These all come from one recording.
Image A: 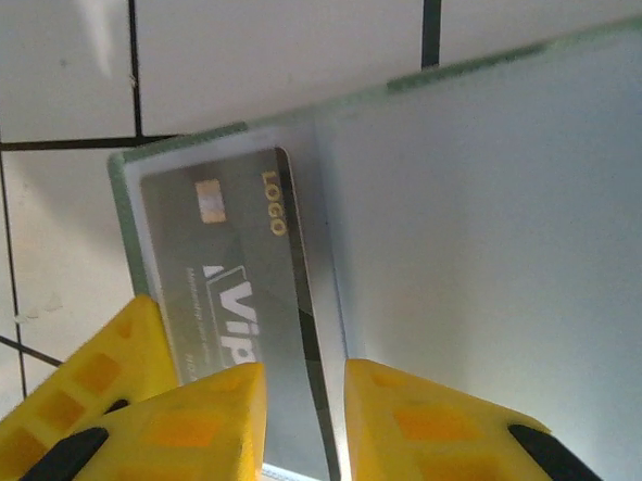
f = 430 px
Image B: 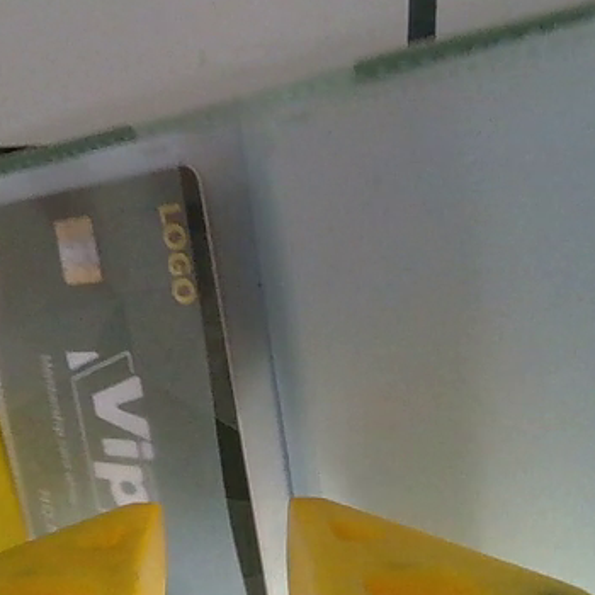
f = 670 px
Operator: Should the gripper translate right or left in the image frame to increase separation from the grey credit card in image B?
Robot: right
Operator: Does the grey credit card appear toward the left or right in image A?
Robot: left
